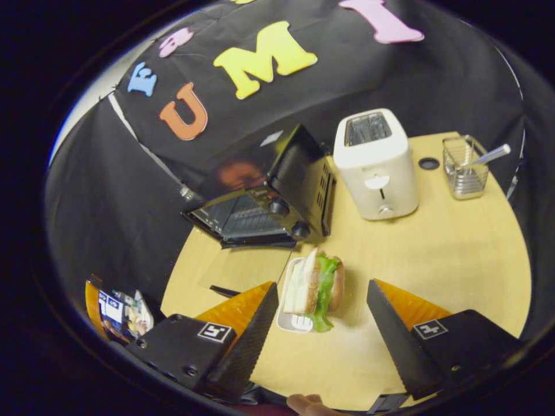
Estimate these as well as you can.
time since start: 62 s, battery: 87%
If you stretched a string from pixel x=421, y=150 straight to pixel x=434, y=312, how long would it be? Answer in a sentence.
The real-world distance between pixel x=421, y=150 and pixel x=434, y=312 is approximately 54.3 centimeters.
The white toaster at x=376, y=167: less than 30 centimeters from camera?
yes
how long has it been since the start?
it's been 62 seconds since the start.
what's the real distance the white toaster at x=376, y=167 to the oven at x=266, y=190
Answer in a sentence.
The real-world distance between the white toaster at x=376, y=167 and the oven at x=266, y=190 is approximately 16.8 centimeters.
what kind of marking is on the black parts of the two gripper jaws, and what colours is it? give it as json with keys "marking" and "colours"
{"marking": "square printed tag", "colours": ["black", "white"]}
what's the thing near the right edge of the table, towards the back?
a small wire basket
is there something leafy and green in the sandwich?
yes, there is
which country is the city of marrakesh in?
marrakesh is in morocco.
